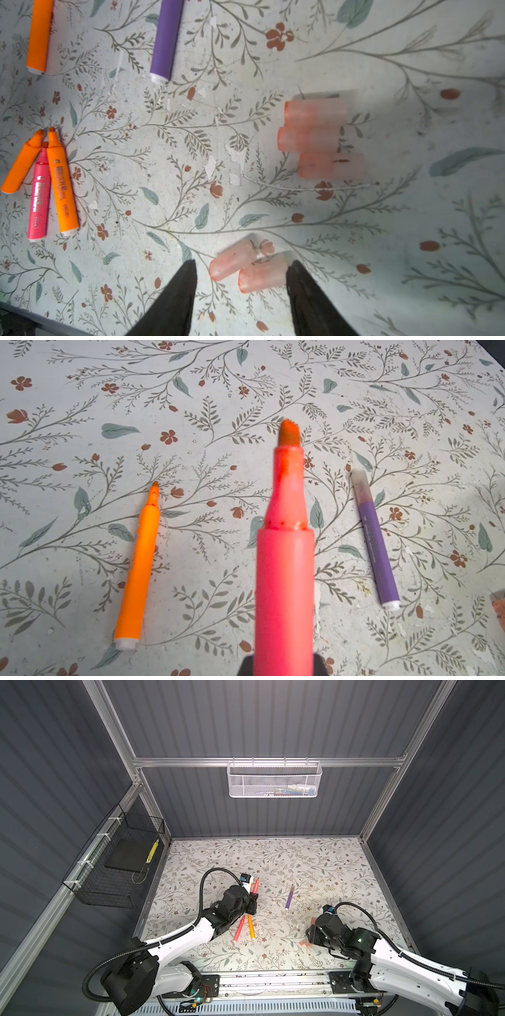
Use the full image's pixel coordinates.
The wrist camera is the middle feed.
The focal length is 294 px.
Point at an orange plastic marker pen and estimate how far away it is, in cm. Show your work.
Location: (137, 577)
Endpoints: (124, 650), (157, 483)
Span in pixels = √((157 − 124)² + (650 − 483)²) = 170 px
Real span ≈ 12.0 cm
Distance from the camera = focal length × real span ÷ span in pixels = 294 × 12.0 ÷ 170 = 20.8 cm
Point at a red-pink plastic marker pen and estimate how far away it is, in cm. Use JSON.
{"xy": [284, 596], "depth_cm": 6.9}
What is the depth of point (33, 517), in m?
0.223
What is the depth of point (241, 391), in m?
0.342
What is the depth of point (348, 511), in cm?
29.7
